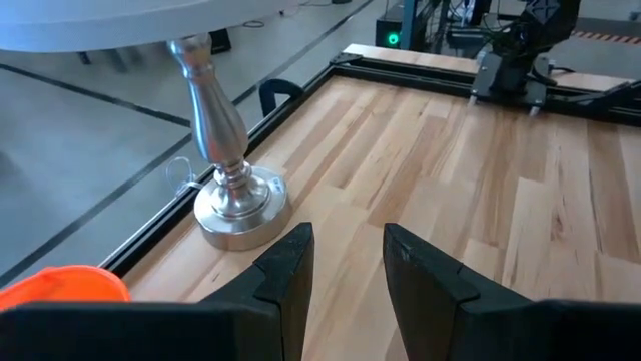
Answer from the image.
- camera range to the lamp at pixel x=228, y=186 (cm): 40.1
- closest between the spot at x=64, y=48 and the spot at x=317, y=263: spot at x=64, y=48
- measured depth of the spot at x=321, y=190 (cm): 48.8
